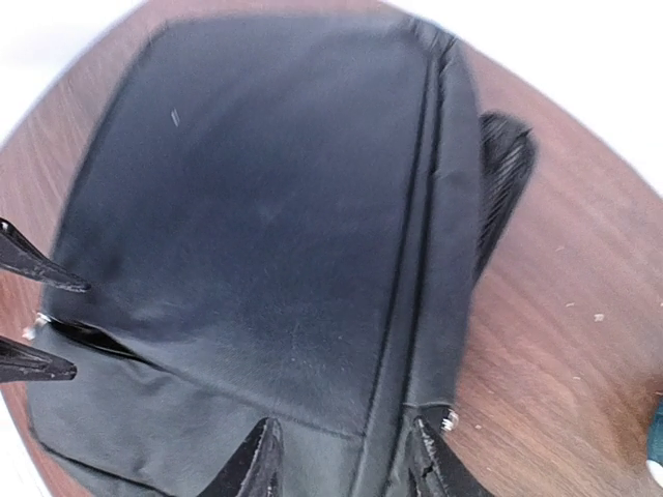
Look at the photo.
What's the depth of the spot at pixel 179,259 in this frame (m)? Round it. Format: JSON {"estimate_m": 0.19}
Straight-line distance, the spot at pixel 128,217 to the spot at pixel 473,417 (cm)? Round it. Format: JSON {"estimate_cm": 28}
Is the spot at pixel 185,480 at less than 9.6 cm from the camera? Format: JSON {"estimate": false}
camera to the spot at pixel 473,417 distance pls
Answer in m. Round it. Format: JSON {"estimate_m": 0.23}
